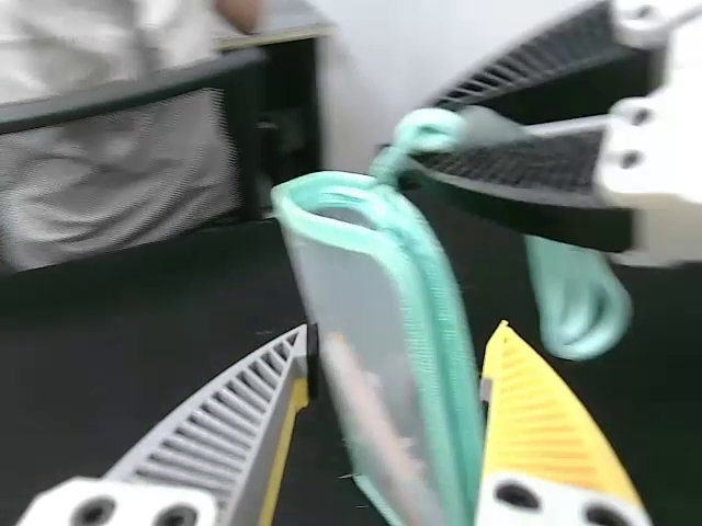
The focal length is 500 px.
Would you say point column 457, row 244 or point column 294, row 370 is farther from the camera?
point column 457, row 244
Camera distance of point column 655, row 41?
roughly 12.9 cm
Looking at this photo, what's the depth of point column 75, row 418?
roughly 39.6 cm
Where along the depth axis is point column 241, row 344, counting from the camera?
roughly 44.7 cm
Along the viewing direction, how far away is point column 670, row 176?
roughly 9.9 cm
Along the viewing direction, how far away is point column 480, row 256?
roughly 52.6 cm
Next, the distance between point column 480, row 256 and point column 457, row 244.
roughly 3.1 cm
